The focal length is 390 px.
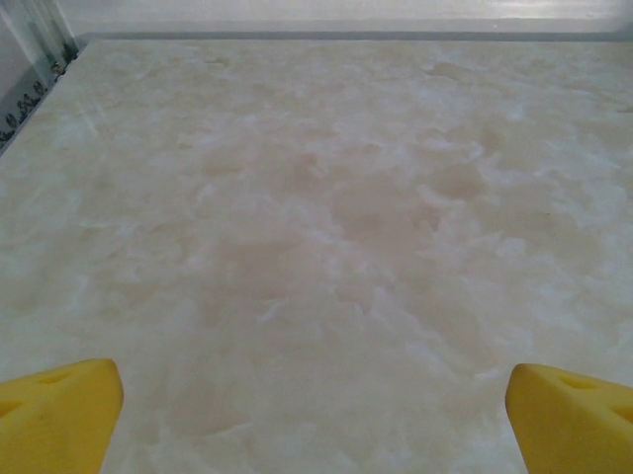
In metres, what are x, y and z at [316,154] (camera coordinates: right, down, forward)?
(0.005, -0.065, 0.296)

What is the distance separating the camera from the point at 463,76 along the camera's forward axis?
352mm

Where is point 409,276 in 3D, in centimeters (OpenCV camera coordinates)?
(5.9, 2.2, 23.0)

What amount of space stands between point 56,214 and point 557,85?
16.49 inches

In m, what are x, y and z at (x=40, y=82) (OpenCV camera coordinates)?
(-0.294, -0.172, 0.419)

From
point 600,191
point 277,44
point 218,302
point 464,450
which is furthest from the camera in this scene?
point 277,44

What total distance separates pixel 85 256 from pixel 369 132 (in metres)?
0.222

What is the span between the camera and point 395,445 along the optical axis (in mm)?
178

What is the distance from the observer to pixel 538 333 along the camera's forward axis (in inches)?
8.17

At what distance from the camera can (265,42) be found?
0.398 m

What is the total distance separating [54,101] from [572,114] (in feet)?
1.472

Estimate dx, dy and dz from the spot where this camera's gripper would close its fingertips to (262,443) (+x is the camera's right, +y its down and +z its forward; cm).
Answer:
(-2.3, 6.0, 8.6)

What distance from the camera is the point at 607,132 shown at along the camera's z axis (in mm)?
301

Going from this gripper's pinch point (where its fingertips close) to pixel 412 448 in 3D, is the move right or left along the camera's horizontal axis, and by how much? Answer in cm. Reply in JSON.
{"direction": "right", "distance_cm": 4.6}

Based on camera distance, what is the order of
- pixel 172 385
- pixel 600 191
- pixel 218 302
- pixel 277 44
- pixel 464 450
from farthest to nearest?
pixel 277 44 > pixel 600 191 > pixel 218 302 > pixel 172 385 > pixel 464 450

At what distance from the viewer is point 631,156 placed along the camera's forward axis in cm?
28.5

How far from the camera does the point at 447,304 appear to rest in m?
0.219

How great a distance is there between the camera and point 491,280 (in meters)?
0.227

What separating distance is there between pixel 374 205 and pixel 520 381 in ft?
0.604

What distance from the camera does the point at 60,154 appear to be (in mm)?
306

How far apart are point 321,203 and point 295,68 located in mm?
173

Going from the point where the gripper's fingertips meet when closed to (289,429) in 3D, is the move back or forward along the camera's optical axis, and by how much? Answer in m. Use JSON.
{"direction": "forward", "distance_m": 0.089}

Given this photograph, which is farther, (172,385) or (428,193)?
(428,193)

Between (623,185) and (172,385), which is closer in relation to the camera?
(172,385)

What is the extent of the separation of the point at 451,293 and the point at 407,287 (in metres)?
0.025

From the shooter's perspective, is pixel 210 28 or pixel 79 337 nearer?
pixel 79 337

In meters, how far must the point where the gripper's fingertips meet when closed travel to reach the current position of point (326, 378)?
0.109
